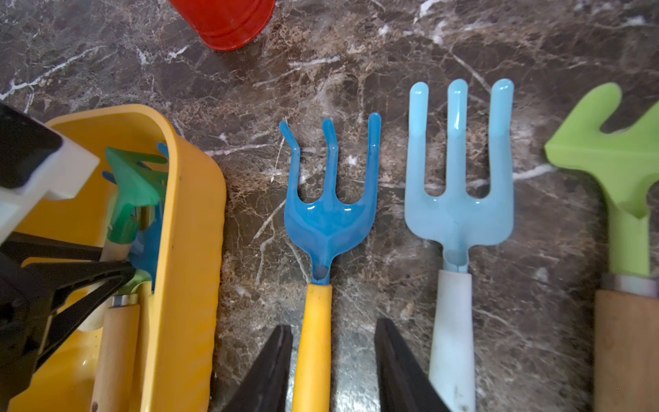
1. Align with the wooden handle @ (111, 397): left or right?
Left.
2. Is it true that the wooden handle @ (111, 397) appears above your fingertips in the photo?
No.
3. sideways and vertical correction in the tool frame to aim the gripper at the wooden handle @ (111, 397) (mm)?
165 mm to the left and 105 mm down.
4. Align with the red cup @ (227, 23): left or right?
Left.
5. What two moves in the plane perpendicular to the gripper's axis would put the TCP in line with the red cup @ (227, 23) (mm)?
96 mm to the left and 133 mm up.
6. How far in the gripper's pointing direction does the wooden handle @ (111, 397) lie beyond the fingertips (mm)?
31 mm.
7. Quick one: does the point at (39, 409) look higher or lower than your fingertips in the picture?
Lower.
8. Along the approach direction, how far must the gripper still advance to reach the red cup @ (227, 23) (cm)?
19.2 cm.
